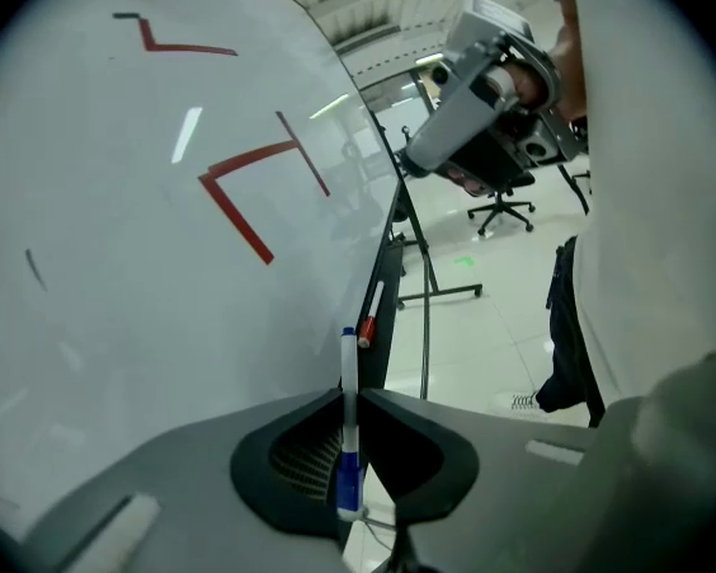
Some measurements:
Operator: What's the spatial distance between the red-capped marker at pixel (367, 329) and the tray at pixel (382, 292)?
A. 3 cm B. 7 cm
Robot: B.
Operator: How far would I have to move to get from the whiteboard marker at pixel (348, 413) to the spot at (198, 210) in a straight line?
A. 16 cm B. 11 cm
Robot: A.
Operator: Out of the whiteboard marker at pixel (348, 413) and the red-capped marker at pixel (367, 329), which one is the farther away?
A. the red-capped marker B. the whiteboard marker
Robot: A.
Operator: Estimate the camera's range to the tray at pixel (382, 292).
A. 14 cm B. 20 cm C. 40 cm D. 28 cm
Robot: D.
